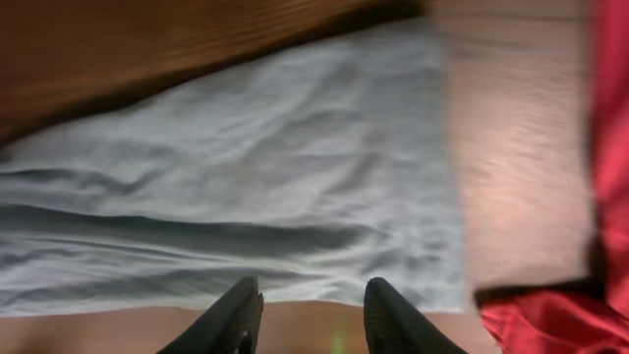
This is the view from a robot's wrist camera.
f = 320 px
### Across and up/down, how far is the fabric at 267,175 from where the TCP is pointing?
left 23 mm, up 2 mm

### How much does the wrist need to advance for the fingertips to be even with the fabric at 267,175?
80 mm

